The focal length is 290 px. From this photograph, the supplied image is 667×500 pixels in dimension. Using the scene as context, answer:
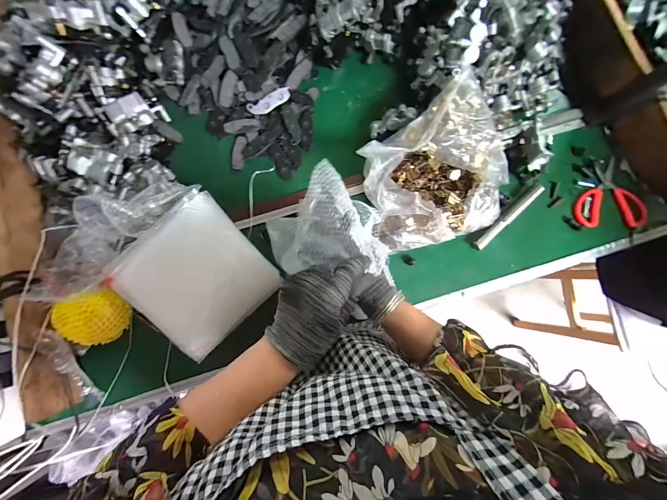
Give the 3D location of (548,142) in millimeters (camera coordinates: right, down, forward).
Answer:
(450, -225, 603)

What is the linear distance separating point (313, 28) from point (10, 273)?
27.31 inches

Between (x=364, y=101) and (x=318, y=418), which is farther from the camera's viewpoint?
(x=364, y=101)

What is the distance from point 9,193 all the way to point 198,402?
0.572 meters

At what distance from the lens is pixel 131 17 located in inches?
21.19

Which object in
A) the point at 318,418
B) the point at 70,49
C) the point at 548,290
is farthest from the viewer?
the point at 548,290

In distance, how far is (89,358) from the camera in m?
0.531

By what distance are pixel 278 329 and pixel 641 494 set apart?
26.6cm

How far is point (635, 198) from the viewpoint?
0.590m

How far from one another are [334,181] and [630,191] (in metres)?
0.658

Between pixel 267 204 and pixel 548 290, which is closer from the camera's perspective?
pixel 267 204

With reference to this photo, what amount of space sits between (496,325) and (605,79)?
0.976 metres

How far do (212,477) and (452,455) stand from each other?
0.157m

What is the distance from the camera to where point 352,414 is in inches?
7.93

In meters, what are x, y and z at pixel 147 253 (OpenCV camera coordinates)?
(-0.316, 0.005, 0.488)

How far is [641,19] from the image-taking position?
2.088 feet

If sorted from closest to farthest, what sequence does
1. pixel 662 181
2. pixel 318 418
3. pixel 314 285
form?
pixel 318 418 → pixel 314 285 → pixel 662 181

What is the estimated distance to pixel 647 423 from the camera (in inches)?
64.58

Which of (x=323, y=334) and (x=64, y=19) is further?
(x=64, y=19)

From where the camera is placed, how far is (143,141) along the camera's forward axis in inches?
22.37

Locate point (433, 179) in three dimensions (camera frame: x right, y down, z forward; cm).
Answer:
(18.9, -13.4, 54.1)

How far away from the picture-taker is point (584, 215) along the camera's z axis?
1.938 feet

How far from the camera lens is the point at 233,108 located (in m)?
0.604
